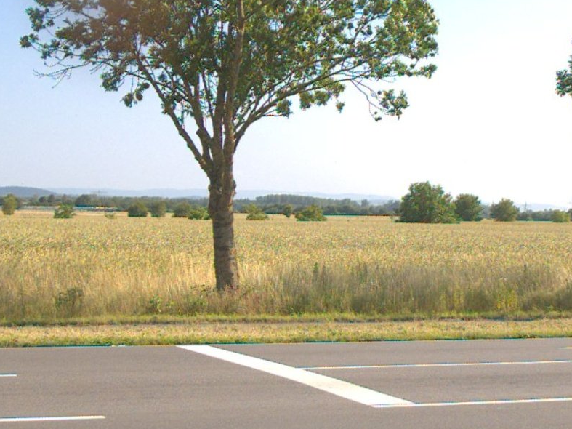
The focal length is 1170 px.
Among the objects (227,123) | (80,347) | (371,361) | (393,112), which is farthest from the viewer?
(393,112)

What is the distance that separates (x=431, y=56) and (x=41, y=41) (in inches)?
361

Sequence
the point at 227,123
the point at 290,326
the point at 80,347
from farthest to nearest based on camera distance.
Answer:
the point at 227,123 > the point at 290,326 > the point at 80,347

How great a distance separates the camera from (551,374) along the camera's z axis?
13.5m

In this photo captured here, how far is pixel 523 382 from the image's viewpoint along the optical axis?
42.0 ft

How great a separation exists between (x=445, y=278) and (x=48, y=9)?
11705 mm

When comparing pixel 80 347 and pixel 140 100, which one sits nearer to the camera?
pixel 80 347

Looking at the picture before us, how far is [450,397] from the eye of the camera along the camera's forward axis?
11.5 meters

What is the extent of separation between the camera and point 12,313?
2553 cm

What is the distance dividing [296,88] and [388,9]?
2.71 m

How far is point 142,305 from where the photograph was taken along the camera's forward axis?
87.8ft

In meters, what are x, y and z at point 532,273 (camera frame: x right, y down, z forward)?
(7.45, 1.70, 35.35)

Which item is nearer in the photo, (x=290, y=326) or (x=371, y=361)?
(x=371, y=361)

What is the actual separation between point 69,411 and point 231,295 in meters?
17.3

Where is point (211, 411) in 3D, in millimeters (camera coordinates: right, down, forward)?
(-661, 1670, 10475)

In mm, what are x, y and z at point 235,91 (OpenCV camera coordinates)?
(-1132, -2633, 26399)

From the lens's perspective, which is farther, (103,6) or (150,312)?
(103,6)

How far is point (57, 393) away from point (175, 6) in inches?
633

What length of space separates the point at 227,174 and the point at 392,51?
185 inches

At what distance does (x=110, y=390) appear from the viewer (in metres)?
11.7

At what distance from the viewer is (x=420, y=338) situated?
19.5 m

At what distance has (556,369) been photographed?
14.2 meters

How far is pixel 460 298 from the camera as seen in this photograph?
2959 centimetres
